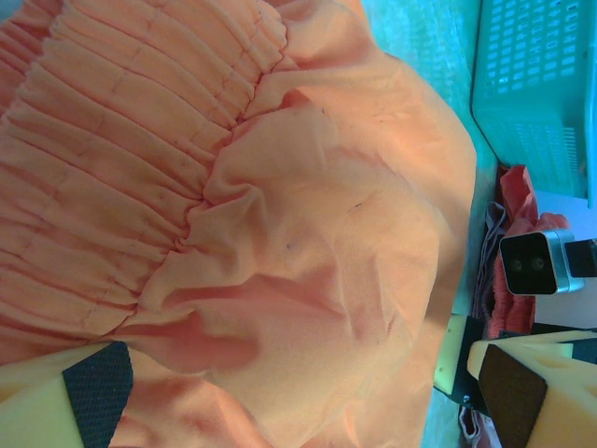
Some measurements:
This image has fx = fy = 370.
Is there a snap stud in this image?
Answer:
no
